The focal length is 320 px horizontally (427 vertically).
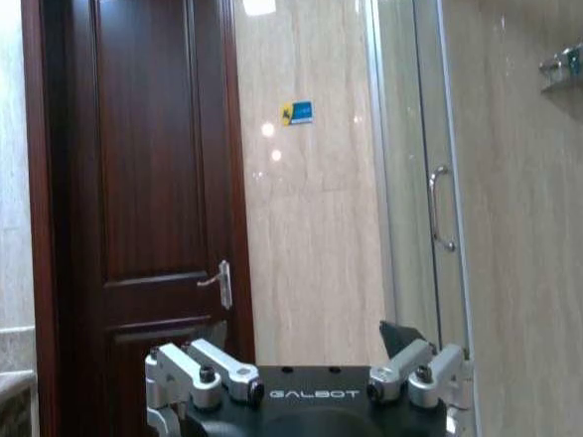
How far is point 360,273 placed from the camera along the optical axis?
1.253m

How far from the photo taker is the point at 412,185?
4.006 feet

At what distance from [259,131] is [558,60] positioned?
1168 millimetres

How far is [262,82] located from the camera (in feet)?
4.254

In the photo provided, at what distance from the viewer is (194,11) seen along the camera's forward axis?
1409 mm

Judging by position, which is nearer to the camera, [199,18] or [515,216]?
[515,216]

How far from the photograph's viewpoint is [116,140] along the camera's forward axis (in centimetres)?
138.6

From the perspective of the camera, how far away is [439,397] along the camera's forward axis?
13.7 centimetres

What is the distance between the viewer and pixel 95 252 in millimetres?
1359

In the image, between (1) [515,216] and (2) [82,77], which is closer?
(1) [515,216]

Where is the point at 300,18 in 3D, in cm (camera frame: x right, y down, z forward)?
(3.6, -60.7, 131.0)

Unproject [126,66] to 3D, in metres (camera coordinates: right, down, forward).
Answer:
(-0.721, -0.501, 1.403)

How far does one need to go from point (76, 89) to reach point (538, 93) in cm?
190.1

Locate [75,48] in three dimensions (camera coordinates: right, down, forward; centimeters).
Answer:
(-94.6, -56.1, 140.2)

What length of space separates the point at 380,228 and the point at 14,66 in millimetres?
1562

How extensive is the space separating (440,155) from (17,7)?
1.679m

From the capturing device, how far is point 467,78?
49.89 inches

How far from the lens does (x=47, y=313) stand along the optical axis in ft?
4.064

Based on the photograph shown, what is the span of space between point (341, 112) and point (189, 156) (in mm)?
652

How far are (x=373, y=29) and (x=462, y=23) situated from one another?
350 millimetres
